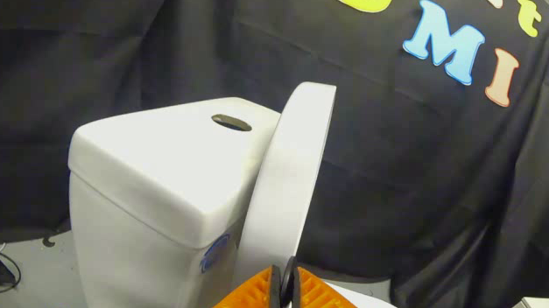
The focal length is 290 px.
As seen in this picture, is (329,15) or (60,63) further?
(329,15)

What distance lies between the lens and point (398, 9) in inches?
35.74

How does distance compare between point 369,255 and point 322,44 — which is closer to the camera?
point 322,44

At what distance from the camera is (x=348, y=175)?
1.05 m

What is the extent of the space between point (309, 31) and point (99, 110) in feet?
2.55

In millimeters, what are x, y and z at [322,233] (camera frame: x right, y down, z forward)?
(193, 369, 1113)

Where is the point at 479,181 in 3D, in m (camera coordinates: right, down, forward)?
(0.919, 0.140, 1.052)

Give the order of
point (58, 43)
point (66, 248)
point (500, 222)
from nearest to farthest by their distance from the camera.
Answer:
1. point (58, 43)
2. point (66, 248)
3. point (500, 222)

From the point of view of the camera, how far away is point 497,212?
0.95 metres

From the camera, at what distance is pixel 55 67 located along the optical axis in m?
0.58

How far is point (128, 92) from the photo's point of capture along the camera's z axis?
2.952 feet

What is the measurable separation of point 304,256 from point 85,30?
1.24m

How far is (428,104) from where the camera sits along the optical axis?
3.238ft

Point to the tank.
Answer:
(151, 203)

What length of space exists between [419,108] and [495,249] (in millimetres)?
755

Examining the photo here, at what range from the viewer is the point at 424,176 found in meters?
1.05

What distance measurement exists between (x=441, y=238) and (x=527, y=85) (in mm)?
986

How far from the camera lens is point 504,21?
0.91 metres
